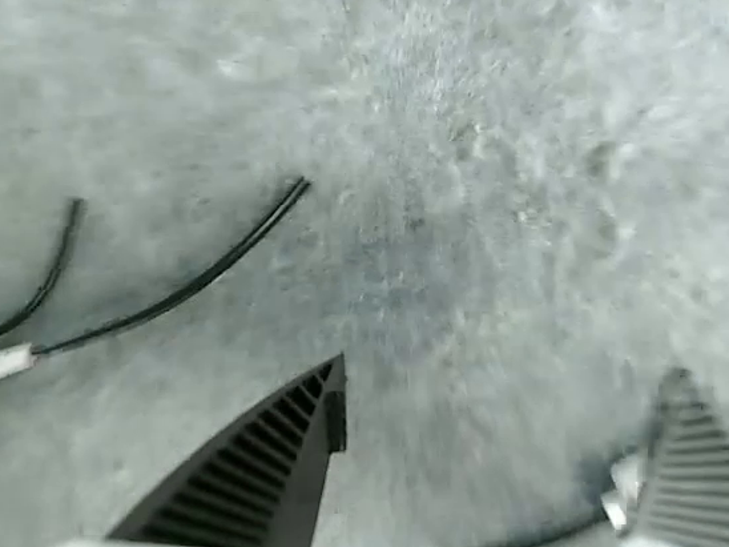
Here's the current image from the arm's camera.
If you stretched a string from pixel (79, 506) straight to pixel (103, 225), how long would it be in meters? A rough figure will do. Tell me briefly.
My estimate is 0.11 meters.

I'd like to know the distance between pixel (437, 370) and pixel (314, 415). I need it in meters. A rough figure will do. Tell me briefly.
My estimate is 0.12 meters.

Need the closer of pixel (391, 362) and pixel (314, 415) to the camera. Tell me briefly.
Pixel (314, 415) is closer.

Let me check the distance from pixel (422, 214) to pixel (391, 362). I need it in meters. A rough figure will do. Tell me briefly.
Roughly 0.06 meters in a straight line.

